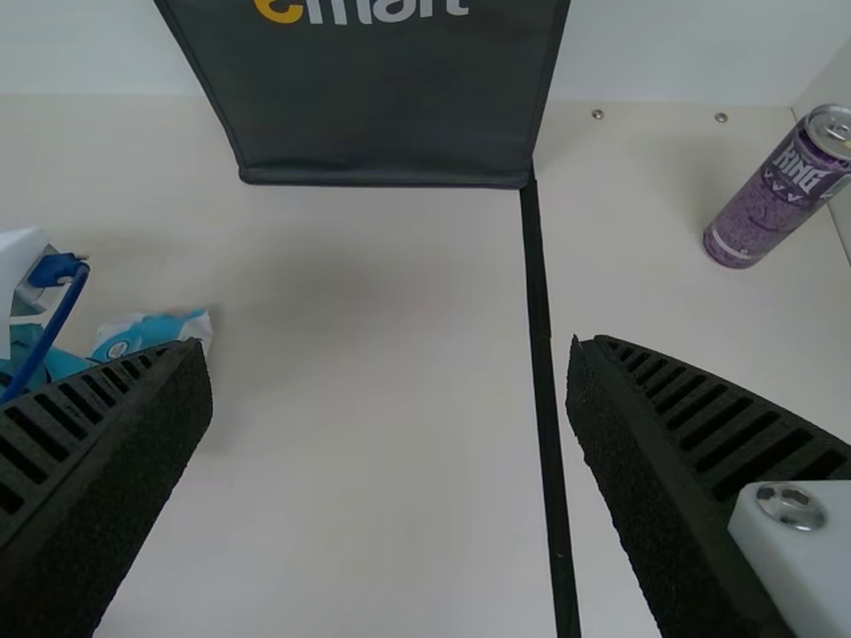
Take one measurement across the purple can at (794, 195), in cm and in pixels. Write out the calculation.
Real size ≈ 5.3 cm
Opposite edges: (762, 166), (813, 212)
Size in the image = √((813 − 762)² + (212 − 166)²) = 69 px
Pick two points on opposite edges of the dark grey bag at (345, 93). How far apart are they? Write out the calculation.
Real size ≈ 29.1 cm
Opposite edges: (206, 93), (545, 93)
Size in the image = 545 − 206 = 339 px
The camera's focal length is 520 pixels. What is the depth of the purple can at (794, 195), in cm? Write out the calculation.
Depth = focal length × real size ÷ size in the image = 520 × 5.3 ÷ 69 = 39.9 cm
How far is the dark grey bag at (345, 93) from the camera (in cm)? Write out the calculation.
Depth = focal length × real size ÷ size in the image = 520 × 29.1 ÷ 339 = 44.6 cm
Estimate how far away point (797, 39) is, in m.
0.53
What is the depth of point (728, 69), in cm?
56.0
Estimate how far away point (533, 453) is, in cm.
42.5
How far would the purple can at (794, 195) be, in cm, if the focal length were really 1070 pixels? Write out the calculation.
Depth = focal length × real size ÷ size in the image = 1070 × 5.3 ÷ 69 = 82.2 cm
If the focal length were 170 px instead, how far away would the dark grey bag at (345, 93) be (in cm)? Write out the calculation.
Depth = focal length × real size ÷ size in the image = 170 × 29.1 ÷ 339 = 14.6 cm
